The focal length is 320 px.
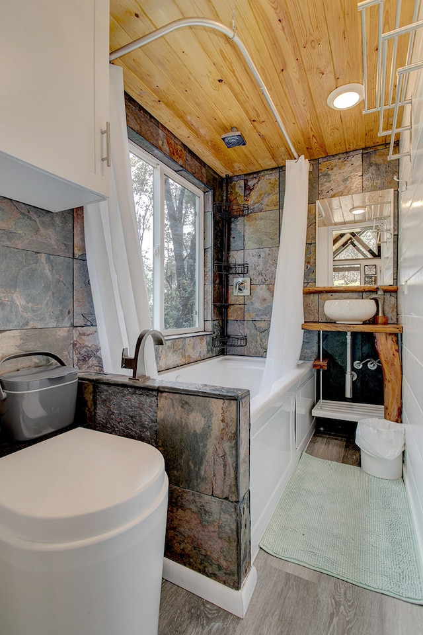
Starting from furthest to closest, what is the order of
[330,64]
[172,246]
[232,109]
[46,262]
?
[172,246]
[232,109]
[330,64]
[46,262]

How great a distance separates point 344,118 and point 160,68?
50.9 inches

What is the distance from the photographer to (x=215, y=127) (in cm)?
240

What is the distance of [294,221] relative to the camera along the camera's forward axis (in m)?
2.44

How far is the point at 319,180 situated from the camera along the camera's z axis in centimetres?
289

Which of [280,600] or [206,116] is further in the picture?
[206,116]

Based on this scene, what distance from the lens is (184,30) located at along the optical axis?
1.58 m

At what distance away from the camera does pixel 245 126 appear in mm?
2377

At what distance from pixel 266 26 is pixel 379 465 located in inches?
97.0

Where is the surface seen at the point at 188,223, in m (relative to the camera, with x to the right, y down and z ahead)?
(-0.20, -0.84, 2.87)

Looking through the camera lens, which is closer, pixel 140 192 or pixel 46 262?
pixel 46 262

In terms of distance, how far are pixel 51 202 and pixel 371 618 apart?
75.9 inches

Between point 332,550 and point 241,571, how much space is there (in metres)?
0.52

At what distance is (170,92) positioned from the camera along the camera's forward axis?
2.02 meters

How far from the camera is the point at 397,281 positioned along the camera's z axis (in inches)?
101

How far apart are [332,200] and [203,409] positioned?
240 cm

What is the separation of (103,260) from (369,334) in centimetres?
217

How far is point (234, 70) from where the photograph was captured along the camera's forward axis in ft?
6.07

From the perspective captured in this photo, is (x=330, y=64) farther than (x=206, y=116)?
No

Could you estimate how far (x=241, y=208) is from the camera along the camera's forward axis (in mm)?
3191

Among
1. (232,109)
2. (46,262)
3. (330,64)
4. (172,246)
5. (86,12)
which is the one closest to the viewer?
(86,12)

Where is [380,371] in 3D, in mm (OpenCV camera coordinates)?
(1400, 447, 2674)

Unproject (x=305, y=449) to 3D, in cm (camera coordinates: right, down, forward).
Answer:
(68, 96, 236)
